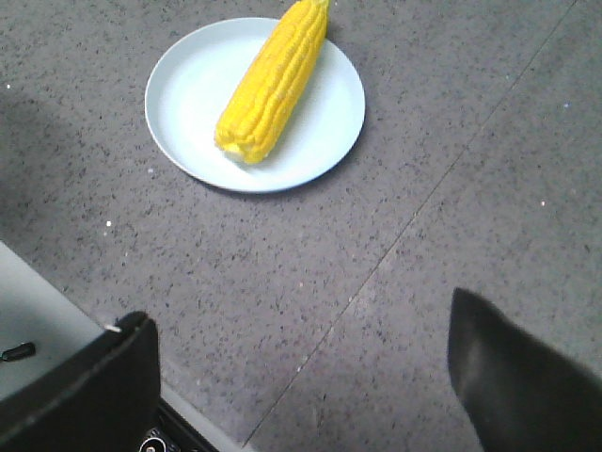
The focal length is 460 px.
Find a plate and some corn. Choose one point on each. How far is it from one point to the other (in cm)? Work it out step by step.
Plate: at (193, 80), depth: about 41.3 cm
Corn: at (251, 122), depth: about 34.2 cm
Difference in the image plane: about 7.8 cm
Depth difference = 41.3 - 34.2 = 7.1 cm
Distance = sqrt(difference in the image plane^2 + depth difference^2) = sqrt(7.8^2 + 7.1^2) = 10.5 cm
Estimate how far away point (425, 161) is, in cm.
39.4
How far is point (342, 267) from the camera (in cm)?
34.9
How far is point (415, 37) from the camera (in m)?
0.456
